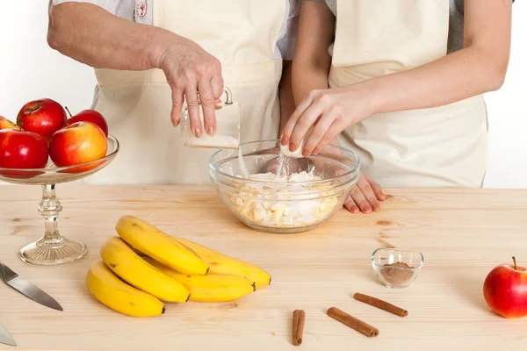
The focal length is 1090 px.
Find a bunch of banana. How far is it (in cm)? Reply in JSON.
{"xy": [164, 272], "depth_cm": 146.5}
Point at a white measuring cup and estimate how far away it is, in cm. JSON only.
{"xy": [222, 124], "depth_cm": 179.4}
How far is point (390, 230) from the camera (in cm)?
169.4
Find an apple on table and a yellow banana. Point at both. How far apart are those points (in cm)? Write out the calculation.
Apple on table: pixel (507, 290), depth ≈ 140.2 cm
Yellow banana: pixel (209, 284), depth ≈ 144.6 cm
Difference in the image plane ≈ 38.4 cm
Depth difference = 144.6 - 140.2 = 4.4 cm
Distance = sqrt(difference in the image plane^2 + depth difference^2) = sqrt(38.4^2 + 4.4^2) = 38.7 cm
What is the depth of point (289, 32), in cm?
223.2
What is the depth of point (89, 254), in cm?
159.8
